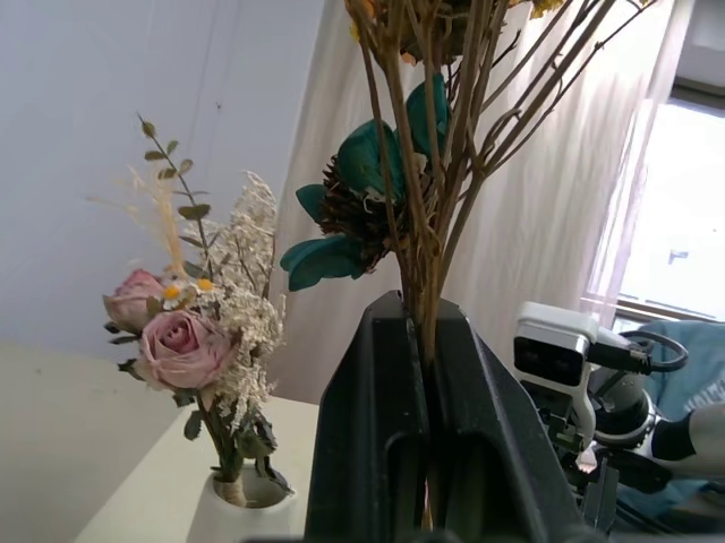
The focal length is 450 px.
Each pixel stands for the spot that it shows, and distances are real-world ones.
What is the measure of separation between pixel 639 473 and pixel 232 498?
35.9 cm

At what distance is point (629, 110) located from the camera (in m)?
1.193

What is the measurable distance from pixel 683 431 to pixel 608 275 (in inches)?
39.17

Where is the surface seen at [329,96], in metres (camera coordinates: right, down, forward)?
(-0.092, -0.475, 1.178)

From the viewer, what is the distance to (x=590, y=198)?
4.025 feet

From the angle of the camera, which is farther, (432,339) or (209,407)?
(209,407)

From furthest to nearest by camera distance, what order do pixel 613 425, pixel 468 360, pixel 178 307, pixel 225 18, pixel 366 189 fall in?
pixel 225 18
pixel 613 425
pixel 178 307
pixel 366 189
pixel 468 360

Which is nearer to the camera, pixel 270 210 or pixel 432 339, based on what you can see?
pixel 432 339

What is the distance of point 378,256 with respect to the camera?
4.13 inches

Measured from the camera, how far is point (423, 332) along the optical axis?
0.241 ft

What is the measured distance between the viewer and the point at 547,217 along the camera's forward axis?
1223 millimetres

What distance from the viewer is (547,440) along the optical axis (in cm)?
6.4

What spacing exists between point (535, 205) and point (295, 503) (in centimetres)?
110.4

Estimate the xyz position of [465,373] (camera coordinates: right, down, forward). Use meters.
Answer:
(0.015, 0.015, 0.067)

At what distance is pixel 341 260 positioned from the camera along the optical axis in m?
0.108

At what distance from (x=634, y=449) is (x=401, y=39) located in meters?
0.446

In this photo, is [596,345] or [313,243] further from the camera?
[596,345]

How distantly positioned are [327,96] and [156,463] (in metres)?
0.972

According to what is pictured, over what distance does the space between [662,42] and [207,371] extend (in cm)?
144.3

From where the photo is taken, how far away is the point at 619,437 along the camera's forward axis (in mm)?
394

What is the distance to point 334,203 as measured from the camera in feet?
0.349

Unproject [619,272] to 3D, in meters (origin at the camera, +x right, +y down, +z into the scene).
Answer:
(0.731, -0.009, 1.267)

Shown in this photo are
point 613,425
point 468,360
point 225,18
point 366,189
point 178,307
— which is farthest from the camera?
point 225,18
